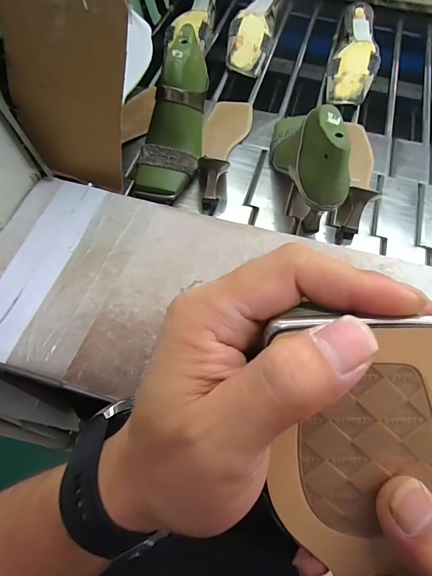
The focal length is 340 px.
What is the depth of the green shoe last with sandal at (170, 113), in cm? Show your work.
Edge pixels: (189, 24), (147, 199)
True size ≈ 26.9 cm
Size in the image = sqrt((189 - 147)^2 + (199 - 24)^2) = 180 px
Distance from the camera = focal length * true size / size in the image = 340 * 26.9 / 180 = 50.8 cm
